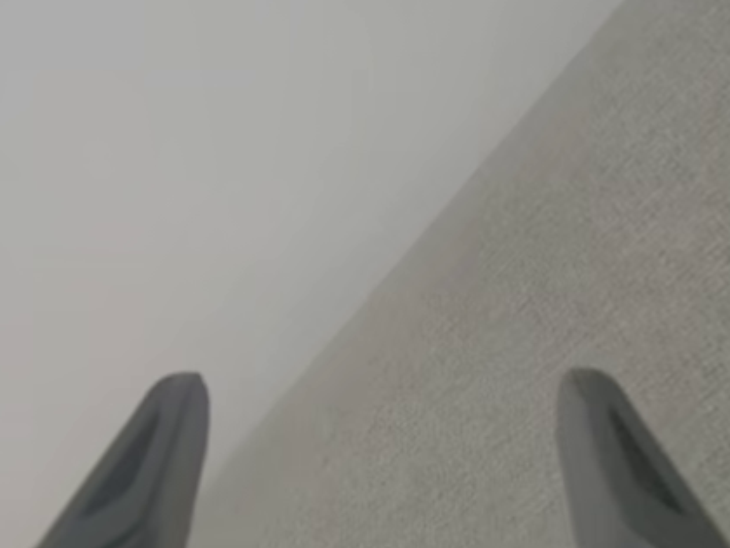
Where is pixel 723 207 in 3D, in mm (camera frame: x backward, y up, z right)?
(-244, 19, 102)

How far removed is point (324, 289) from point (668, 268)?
43.9 cm

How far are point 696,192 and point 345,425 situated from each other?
0.196 m

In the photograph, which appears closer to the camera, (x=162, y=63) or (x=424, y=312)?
(x=424, y=312)

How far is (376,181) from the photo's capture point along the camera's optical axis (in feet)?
2.037

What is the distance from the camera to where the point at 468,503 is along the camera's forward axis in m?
0.279

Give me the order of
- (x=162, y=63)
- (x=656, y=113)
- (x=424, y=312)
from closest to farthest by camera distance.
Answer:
1. (x=656, y=113)
2. (x=424, y=312)
3. (x=162, y=63)

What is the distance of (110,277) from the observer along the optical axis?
2.133ft

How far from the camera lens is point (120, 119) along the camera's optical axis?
0.578 m

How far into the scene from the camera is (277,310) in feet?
2.232

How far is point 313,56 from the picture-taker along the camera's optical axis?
564 millimetres

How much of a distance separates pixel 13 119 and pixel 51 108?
2.7cm

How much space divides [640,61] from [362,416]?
18.7 centimetres

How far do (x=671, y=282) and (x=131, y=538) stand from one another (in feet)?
0.655

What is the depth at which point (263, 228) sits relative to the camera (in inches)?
25.08

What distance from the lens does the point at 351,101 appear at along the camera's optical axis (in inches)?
22.99

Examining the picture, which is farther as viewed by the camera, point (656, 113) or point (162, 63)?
point (162, 63)

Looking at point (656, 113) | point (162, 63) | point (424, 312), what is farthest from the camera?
point (162, 63)

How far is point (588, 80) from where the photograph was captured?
1.206 feet

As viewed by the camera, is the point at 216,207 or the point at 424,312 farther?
the point at 216,207

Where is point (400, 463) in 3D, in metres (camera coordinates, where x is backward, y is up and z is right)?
(-0.329, -0.072, 0.013)

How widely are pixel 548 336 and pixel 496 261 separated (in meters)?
0.066

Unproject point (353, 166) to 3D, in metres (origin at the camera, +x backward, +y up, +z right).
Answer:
(-0.613, 0.077, -0.008)
